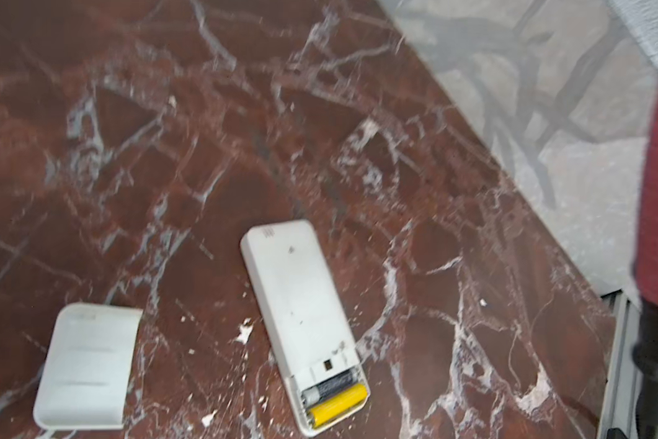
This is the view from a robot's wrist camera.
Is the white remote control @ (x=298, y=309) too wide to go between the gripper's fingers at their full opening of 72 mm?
Nope.

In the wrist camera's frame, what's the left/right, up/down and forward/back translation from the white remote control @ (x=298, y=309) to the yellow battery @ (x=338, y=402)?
Right 27 mm, down 55 mm, back 5 mm.

